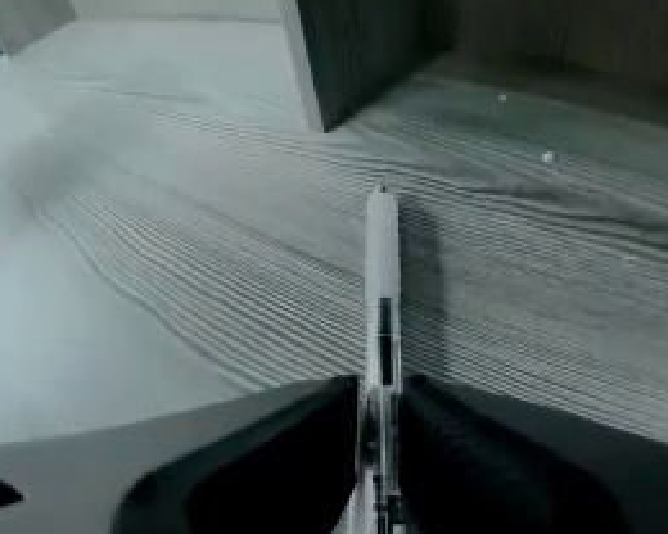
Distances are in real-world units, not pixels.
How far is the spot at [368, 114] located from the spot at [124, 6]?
around 0.472 m
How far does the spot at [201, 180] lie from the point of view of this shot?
around 0.199 m
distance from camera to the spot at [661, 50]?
around 0.163 m
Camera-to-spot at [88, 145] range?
around 0.247 m
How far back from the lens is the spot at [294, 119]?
around 0.218 m
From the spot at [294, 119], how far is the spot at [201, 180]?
around 0.065 m
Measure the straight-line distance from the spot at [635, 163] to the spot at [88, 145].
around 0.339 m
